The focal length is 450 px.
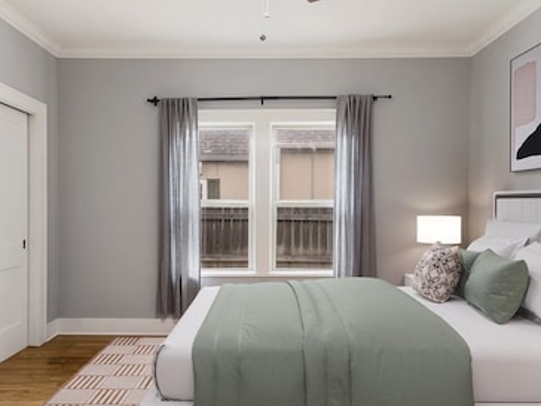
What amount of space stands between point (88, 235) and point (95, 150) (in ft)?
2.65

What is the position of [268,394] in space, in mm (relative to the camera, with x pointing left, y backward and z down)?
(11, -1849, 793)

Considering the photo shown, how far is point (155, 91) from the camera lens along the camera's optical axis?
4.24 m

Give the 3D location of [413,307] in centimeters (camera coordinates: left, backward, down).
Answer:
(-77, -242, 56)

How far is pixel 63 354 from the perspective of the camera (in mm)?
3675

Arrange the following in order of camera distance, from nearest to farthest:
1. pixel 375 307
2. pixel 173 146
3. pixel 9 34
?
1. pixel 375 307
2. pixel 9 34
3. pixel 173 146

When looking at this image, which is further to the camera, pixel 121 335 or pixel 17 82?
pixel 121 335

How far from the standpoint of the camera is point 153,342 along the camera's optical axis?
3.98 m

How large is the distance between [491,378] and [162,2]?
307 cm

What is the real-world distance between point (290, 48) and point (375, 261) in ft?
6.95

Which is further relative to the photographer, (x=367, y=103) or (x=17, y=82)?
(x=367, y=103)

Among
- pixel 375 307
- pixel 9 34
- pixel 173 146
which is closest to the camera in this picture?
pixel 375 307

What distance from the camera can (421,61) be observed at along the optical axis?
4.26 m

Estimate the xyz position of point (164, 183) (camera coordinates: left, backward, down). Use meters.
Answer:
(1.00, -4.16, -0.18)

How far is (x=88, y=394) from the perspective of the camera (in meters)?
2.88

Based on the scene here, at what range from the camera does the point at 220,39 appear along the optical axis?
3.96 meters

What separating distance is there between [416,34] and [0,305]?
13.4ft

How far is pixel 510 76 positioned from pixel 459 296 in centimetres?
182

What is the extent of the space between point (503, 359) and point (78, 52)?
163 inches

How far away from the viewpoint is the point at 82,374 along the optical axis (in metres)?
3.23

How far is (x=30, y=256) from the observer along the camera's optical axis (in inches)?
152

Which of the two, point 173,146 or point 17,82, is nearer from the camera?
point 17,82

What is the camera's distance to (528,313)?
2395 mm
